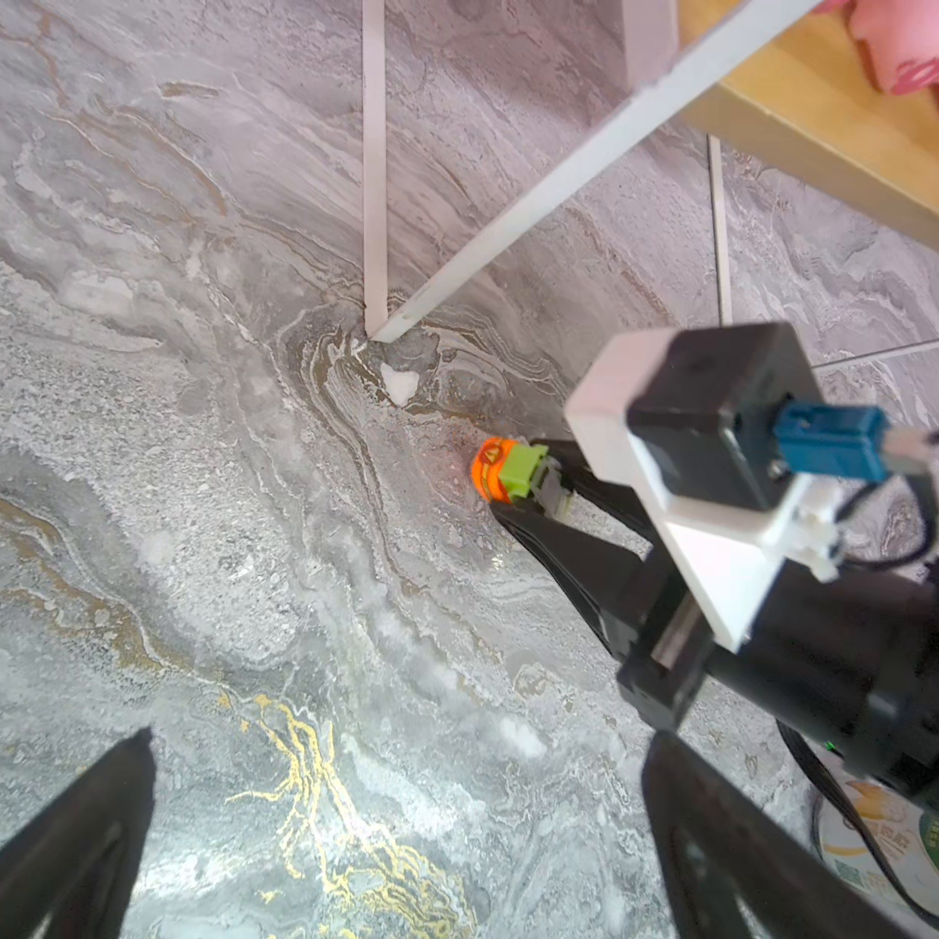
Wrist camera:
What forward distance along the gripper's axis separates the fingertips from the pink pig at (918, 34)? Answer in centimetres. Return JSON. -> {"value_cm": 10.5}
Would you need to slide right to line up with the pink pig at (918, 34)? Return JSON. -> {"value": true}
